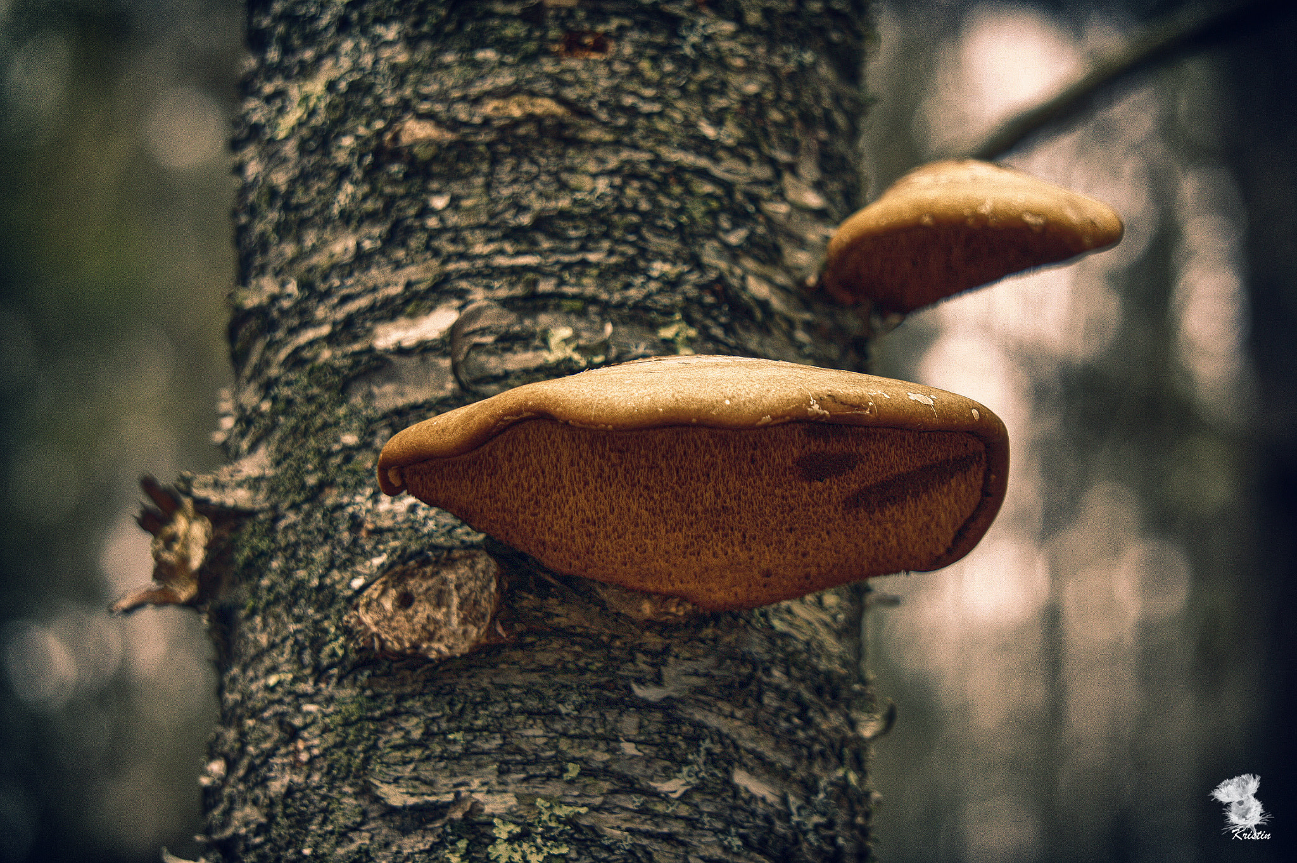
length of the orange mushroom cap at (715, 476): 14.5 cm
